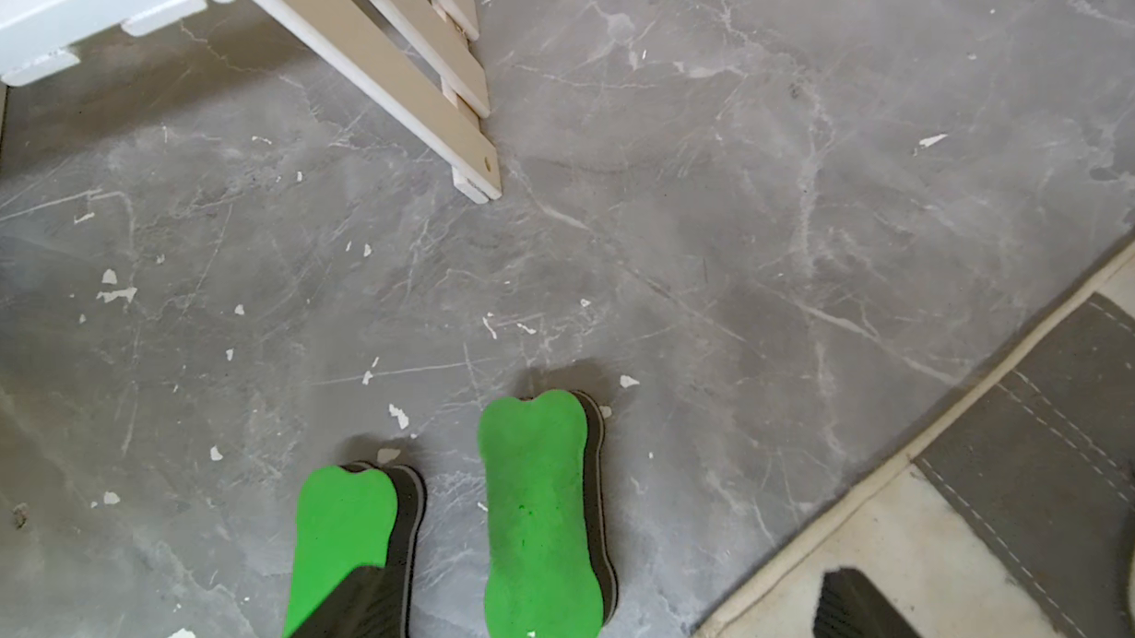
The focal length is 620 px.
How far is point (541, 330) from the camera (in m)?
0.234
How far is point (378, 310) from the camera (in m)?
0.255
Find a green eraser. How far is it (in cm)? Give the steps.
Pixel: (553, 583)
Edge pixels: (488, 523), (602, 519)
Apparent size = sqrt((602 - 488)**2 + (523 - 519)**2) = 114 px
Actual size ~ 3.7 cm
Distance from the camera = focal length * actual size / apparent size = 620 * 3.7 / 114 = 20.1 cm
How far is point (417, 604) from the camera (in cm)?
22.1
